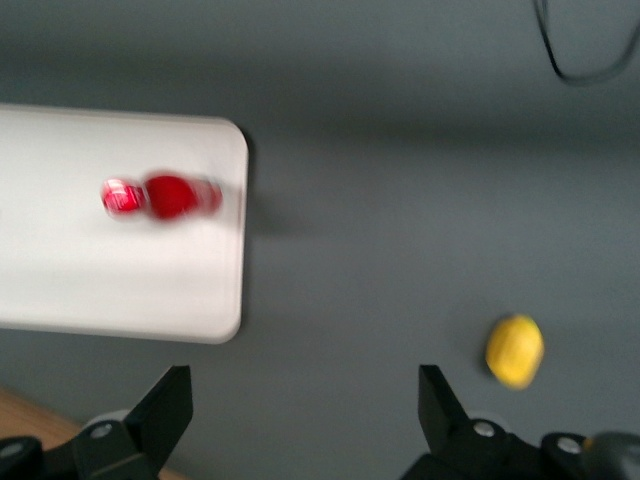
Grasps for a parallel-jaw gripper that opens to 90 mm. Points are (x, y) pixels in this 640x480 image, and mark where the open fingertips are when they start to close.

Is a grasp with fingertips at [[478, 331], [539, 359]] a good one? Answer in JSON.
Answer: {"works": true}

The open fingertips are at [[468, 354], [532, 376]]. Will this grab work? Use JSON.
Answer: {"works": true}

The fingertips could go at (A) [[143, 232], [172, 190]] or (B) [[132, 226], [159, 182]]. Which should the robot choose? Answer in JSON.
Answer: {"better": "B", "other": "slips"}

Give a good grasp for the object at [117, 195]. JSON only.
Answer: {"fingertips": [[133, 172], [136, 223]]}

